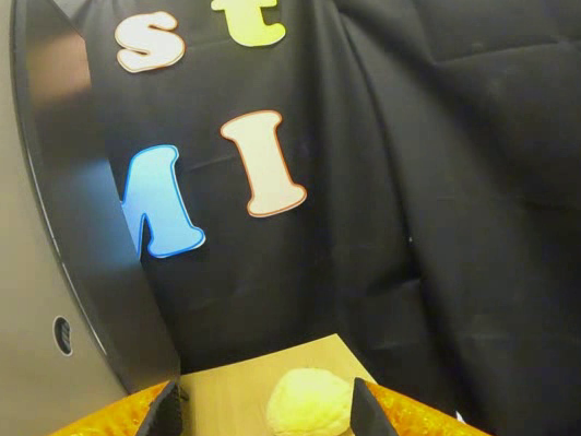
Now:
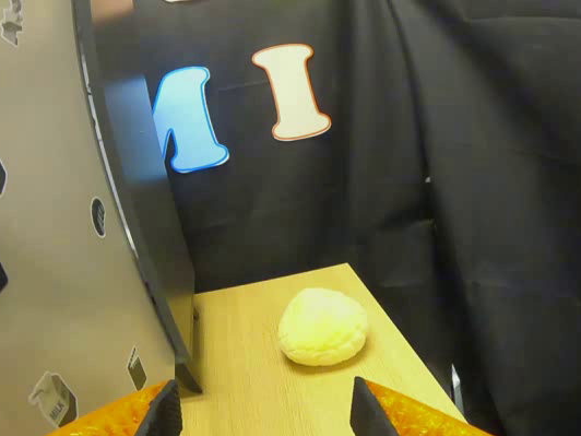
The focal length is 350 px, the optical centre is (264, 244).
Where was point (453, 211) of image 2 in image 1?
[439, 269]
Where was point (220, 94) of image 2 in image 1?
[190, 173]
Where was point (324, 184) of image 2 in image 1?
[307, 255]
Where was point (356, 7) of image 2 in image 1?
[322, 60]
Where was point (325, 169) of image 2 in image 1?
[306, 240]
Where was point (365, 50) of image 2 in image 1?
[333, 109]
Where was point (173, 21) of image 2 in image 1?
[136, 94]
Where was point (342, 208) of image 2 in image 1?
[326, 275]
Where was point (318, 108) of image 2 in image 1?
[292, 179]
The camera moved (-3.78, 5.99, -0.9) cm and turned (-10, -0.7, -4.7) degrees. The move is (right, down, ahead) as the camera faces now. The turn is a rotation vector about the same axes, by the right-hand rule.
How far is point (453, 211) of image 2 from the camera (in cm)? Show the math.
In image 1: (439, 269)
Lens distortion: too large to triangulate
Depth: about 75.0 cm
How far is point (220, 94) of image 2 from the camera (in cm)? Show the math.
In image 1: (190, 173)
Lens distortion: too large to triangulate
Depth: about 79.7 cm
